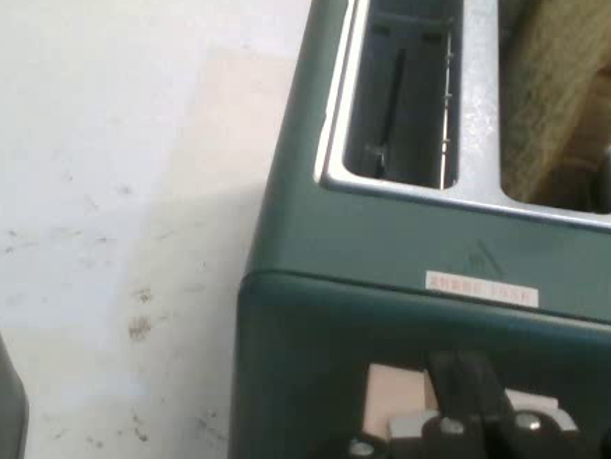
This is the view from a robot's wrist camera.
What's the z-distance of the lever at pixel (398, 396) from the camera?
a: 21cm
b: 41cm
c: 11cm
a

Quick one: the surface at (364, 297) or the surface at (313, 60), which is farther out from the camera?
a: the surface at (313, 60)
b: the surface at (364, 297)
a

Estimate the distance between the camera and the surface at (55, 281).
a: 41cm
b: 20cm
a

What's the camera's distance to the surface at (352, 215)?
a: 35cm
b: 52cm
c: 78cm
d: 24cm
d

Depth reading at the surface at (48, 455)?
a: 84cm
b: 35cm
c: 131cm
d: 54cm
b

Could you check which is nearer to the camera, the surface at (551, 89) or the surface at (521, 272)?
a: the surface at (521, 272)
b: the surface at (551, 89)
a

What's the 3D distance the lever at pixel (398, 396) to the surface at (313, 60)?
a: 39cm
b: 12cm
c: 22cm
b

